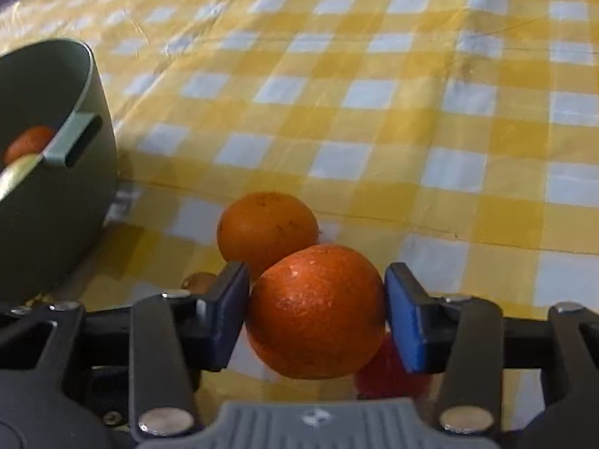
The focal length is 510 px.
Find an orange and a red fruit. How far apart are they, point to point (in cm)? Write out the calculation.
Orange: at (316, 316), depth ≈ 12.1 cm
Red fruit: at (384, 378), depth ≈ 14.6 cm
Gap across the image ≈ 3.6 cm
Depth gap = 14.6 - 12.1 = 2.5 cm
Distance = √(gap across the image² + depth gap²) = √(3.6² + 2.5²) = 4.4 cm
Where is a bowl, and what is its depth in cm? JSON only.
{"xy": [24, 245], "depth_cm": 21.0}
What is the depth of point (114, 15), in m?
0.51
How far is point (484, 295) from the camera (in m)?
0.20
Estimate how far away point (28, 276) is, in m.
0.22
